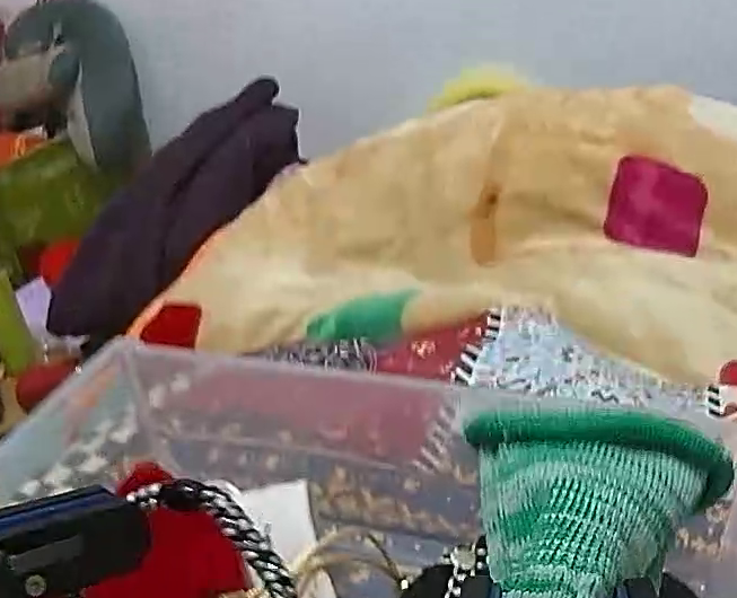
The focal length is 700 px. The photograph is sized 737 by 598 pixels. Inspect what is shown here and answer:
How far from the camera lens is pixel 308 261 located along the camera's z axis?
68.7 centimetres

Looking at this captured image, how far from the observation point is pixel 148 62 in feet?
5.508

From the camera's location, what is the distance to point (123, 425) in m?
0.283

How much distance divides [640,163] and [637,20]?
2.698 ft

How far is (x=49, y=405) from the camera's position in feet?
0.814

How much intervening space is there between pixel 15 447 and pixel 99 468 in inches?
1.88

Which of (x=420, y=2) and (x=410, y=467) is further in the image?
(x=420, y=2)

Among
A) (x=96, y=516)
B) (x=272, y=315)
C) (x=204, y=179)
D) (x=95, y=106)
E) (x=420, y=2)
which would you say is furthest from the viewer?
(x=95, y=106)

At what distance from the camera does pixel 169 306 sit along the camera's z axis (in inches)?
26.32

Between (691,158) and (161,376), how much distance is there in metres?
0.495

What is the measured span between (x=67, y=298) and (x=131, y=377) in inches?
24.05

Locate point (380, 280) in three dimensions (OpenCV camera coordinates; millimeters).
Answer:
(10, -16, 611)

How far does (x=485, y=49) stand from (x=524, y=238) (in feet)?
3.014

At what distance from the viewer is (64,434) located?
0.828ft

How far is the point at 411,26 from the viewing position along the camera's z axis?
1.410 meters

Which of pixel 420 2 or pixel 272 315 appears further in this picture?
pixel 420 2

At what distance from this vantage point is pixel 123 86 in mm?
1639

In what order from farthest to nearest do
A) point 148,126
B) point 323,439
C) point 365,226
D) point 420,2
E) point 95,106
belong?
point 148,126 → point 95,106 → point 420,2 → point 365,226 → point 323,439

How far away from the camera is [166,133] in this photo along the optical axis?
1.758m

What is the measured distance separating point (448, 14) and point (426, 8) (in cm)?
5.0

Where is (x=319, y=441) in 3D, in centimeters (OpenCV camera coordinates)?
(-1.9, 5.3, 26.2)

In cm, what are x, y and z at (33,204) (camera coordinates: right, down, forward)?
(-79.6, -24.8, 150.3)
